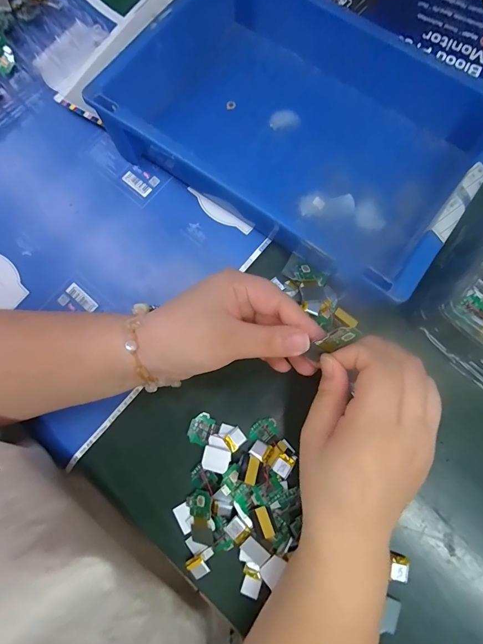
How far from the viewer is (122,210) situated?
34.2 cm

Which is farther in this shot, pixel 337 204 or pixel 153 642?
pixel 337 204

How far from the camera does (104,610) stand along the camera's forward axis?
0.659ft

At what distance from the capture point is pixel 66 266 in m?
0.336

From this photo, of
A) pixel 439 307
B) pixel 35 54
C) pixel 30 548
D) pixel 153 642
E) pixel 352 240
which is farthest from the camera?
pixel 35 54

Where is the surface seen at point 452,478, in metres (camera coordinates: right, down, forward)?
(0.180, 0.133, 0.297)

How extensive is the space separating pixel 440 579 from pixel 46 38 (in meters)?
0.630

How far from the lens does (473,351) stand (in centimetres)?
26.1

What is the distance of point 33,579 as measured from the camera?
182mm

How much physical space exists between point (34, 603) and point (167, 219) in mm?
287

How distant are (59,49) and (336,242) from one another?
36.1cm

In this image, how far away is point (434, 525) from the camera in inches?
11.23

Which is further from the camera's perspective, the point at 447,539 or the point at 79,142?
the point at 79,142

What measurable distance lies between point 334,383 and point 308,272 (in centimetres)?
11.6

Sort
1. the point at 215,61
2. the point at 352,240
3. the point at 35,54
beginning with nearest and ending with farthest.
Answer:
the point at 352,240, the point at 215,61, the point at 35,54

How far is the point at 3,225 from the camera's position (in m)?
0.339

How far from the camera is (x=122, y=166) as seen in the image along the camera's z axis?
34.7cm

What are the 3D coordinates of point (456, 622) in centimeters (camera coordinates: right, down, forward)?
(16.6, 23.0, 27.2)

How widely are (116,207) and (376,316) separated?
267 mm

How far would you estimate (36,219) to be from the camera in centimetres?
33.8

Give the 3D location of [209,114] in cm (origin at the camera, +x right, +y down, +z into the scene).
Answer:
(-3.1, -20.1, 33.1)

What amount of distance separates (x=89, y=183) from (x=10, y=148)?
3.87 inches
